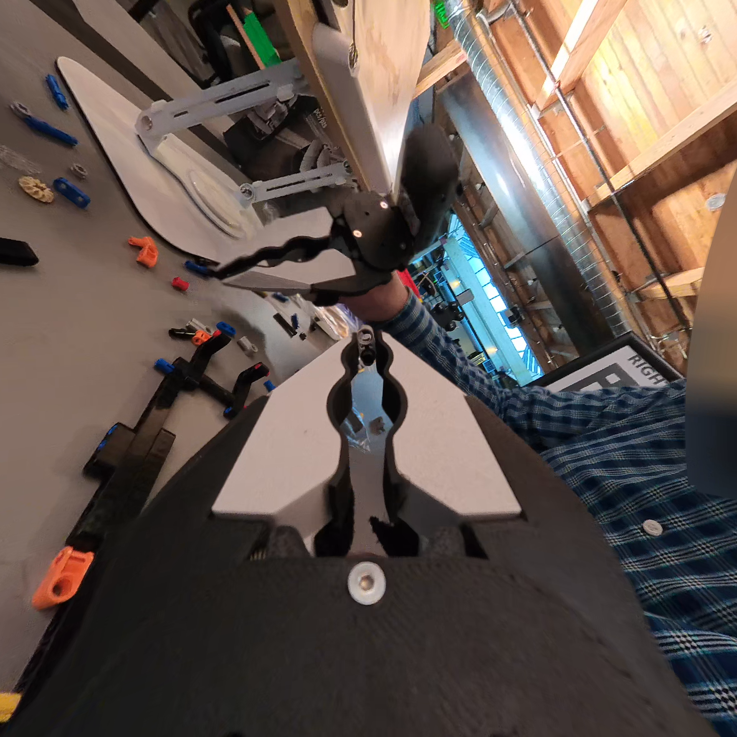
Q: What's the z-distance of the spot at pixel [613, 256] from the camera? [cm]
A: It's about 381.8 centimetres away.
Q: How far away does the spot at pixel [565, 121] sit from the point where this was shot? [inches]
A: Somewhere near 140.7 inches.
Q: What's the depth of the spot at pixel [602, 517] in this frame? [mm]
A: Approximately 265 millimetres.
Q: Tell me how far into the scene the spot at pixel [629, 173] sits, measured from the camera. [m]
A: About 2.856 metres.
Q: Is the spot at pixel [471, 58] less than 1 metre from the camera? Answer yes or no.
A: no
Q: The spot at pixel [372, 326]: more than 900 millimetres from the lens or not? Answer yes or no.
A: no
